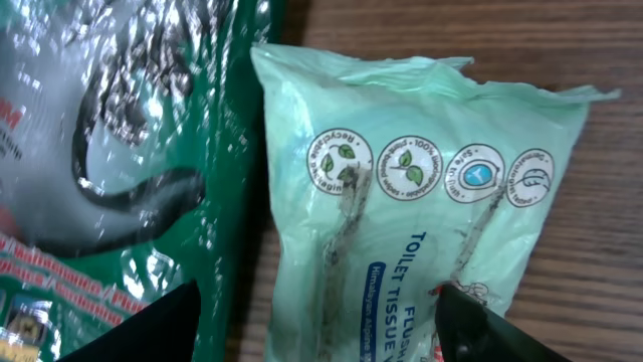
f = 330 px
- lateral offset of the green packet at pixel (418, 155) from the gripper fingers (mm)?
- Right 23 millimetres.
